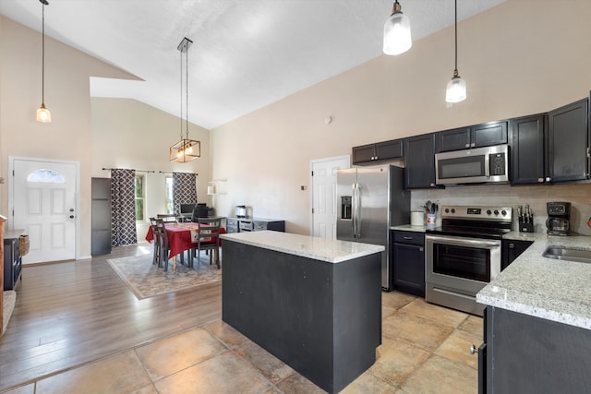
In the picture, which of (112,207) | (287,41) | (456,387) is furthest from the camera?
(112,207)

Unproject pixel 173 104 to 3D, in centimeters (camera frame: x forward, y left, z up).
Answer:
(744, 339, 256)

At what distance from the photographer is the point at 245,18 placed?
377 cm

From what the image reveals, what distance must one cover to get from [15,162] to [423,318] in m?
7.12

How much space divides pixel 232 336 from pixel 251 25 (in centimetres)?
401

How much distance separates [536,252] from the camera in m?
1.80

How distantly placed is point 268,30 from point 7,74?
4.84 metres

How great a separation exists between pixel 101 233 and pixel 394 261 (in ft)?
20.6

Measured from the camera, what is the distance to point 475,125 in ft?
10.3

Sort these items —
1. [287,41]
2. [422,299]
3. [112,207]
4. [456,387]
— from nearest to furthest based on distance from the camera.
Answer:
1. [456,387]
2. [422,299]
3. [287,41]
4. [112,207]

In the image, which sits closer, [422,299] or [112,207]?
[422,299]

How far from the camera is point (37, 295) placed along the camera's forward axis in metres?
3.53

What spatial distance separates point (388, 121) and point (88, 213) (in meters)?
6.22

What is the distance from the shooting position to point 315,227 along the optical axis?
5348mm

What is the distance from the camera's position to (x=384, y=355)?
220 centimetres

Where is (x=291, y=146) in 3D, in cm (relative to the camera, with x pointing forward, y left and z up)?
(588, 9, 111)

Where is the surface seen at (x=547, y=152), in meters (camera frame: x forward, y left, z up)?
(2.68, -2.51, 0.44)

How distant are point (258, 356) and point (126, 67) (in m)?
6.44

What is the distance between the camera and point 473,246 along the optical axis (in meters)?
2.89

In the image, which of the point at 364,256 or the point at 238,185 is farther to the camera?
the point at 238,185

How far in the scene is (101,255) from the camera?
19.8 ft

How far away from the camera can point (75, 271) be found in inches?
184

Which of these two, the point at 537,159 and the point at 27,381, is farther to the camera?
the point at 537,159
